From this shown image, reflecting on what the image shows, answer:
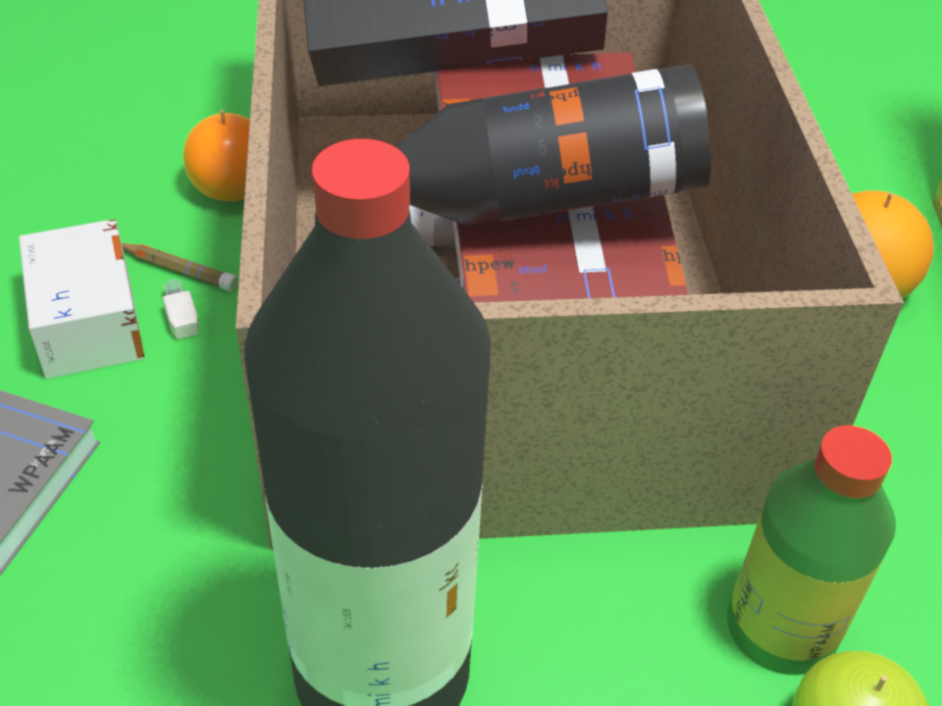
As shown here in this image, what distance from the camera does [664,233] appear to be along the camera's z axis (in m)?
0.688

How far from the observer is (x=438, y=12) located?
0.707 meters

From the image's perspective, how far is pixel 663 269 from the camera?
0.676 metres

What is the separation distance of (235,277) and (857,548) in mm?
429

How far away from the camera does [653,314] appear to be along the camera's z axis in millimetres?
533

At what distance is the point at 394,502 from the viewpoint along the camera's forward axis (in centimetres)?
42.4

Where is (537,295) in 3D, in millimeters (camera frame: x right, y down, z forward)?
(37, -32, 660)

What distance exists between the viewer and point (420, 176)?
0.637 m

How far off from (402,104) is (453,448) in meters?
0.534

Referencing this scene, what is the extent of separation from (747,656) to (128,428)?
369 millimetres

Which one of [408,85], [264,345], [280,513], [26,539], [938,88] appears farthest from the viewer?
[938,88]

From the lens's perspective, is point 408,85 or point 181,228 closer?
point 181,228

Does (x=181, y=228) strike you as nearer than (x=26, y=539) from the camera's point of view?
No

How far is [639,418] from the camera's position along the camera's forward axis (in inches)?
23.05

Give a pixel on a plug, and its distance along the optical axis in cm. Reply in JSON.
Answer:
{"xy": [180, 310], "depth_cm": 74.3}

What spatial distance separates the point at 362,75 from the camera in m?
0.732

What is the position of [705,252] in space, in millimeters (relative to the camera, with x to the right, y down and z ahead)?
(160, -69, 813)

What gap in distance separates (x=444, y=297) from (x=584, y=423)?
203 mm
